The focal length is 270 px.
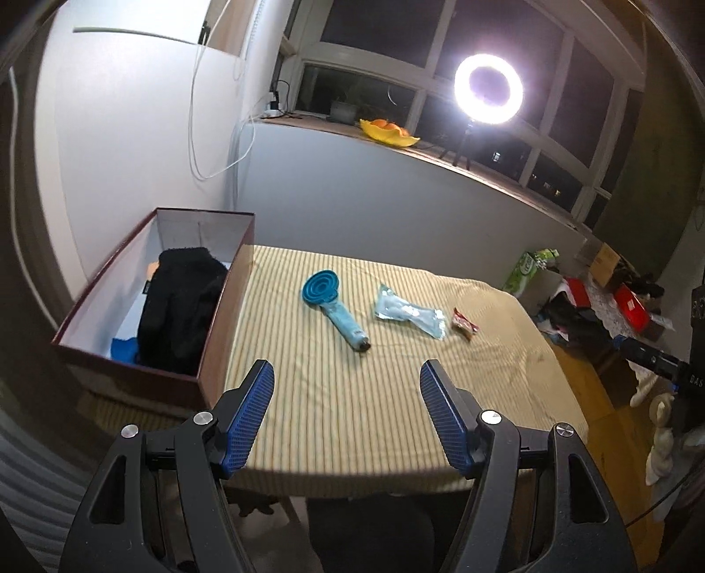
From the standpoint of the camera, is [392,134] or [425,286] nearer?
[425,286]

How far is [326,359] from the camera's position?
1.139 feet

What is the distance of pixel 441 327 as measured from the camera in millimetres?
448

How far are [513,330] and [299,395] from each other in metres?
0.461

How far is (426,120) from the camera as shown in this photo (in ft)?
4.156

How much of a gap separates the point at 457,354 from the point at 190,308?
1.260 feet

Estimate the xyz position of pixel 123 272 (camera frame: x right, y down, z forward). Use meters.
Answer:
(-0.310, -0.028, 0.283)

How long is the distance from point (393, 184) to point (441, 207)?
18.6 centimetres

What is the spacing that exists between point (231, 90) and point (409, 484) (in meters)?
0.842

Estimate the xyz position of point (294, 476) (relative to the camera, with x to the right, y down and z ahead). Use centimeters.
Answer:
(-5.4, 18.3, 22.6)

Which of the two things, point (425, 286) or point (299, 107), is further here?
point (299, 107)

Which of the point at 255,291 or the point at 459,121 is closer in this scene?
the point at 255,291

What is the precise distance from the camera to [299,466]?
0.232 metres

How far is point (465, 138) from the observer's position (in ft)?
2.603

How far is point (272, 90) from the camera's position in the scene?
0.826 meters

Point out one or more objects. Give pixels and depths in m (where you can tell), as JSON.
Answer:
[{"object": "blue funnel", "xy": [320, 286], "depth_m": 0.427}, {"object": "yellow striped cloth", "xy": [396, 396], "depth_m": 0.326}, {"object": "yellow fruit bowl", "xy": [387, 131], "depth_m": 0.704}, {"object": "ring light", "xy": [489, 89]}, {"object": "dark red box", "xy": [220, 322], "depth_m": 0.246}, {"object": "light blue tube", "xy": [347, 325], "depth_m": 0.383}]

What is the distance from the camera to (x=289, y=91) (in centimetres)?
110.0

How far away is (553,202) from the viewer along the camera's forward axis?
1.584 m
